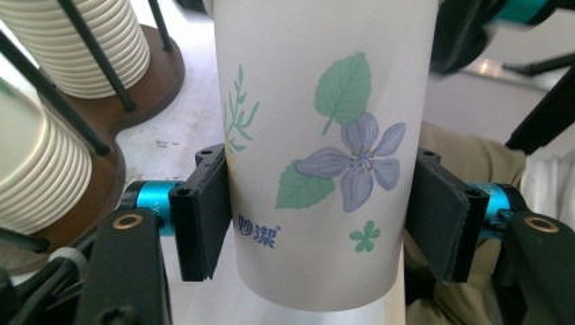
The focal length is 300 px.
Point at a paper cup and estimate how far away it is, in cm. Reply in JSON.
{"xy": [324, 58], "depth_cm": 6.6}
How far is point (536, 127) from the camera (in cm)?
41.7
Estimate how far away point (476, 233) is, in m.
0.072
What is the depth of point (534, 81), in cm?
112.5
